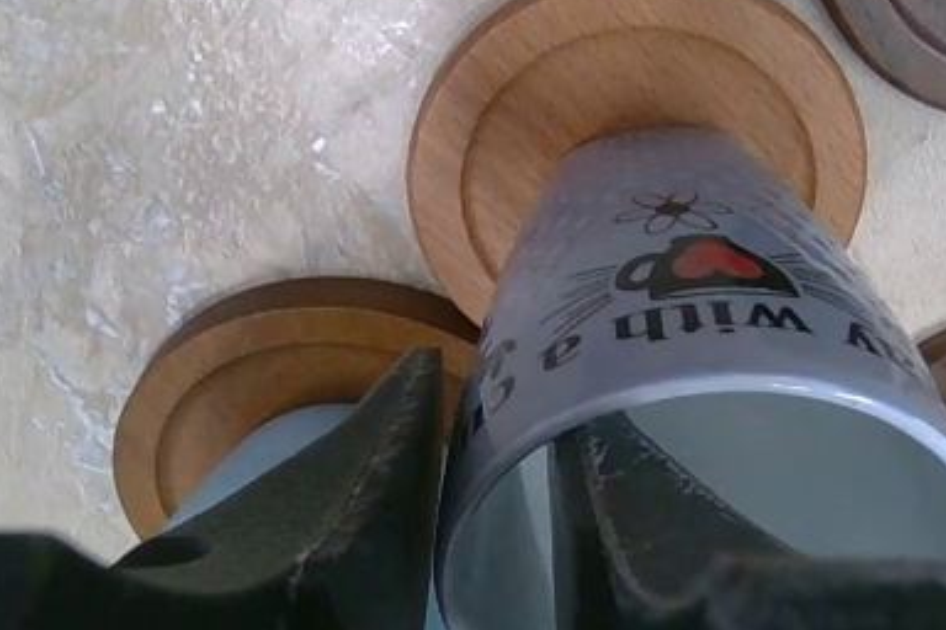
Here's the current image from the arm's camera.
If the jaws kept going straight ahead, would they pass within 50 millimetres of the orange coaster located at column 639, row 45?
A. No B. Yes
B.
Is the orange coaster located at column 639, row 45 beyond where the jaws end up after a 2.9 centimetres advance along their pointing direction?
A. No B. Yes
B.
